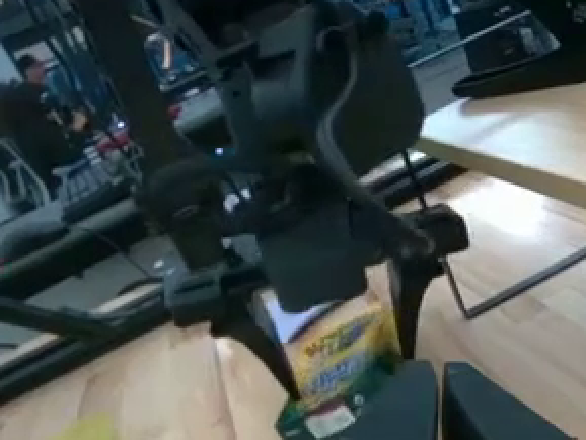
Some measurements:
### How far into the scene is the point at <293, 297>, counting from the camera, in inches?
13.4

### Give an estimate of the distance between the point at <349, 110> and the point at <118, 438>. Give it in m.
0.367

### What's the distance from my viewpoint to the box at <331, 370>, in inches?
16.1

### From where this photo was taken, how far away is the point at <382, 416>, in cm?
8.0

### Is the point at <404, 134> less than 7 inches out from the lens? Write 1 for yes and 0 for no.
0

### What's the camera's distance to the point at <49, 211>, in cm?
127.4

